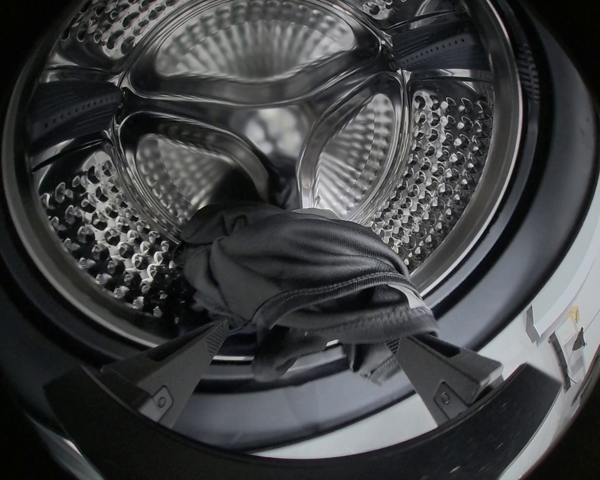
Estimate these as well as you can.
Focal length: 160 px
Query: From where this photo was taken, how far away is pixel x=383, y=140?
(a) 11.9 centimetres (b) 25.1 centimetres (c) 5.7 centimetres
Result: (b) 25.1 centimetres
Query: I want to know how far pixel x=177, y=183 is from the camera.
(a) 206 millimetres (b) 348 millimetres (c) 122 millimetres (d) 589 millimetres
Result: (a) 206 millimetres
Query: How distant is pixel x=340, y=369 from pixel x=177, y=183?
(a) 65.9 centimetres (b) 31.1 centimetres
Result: (b) 31.1 centimetres
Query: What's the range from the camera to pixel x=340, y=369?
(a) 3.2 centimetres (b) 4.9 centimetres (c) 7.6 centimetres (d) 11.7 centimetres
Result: (d) 11.7 centimetres
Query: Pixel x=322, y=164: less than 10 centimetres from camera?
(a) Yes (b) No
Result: (b) No
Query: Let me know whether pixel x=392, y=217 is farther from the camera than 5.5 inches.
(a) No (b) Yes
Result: (b) Yes
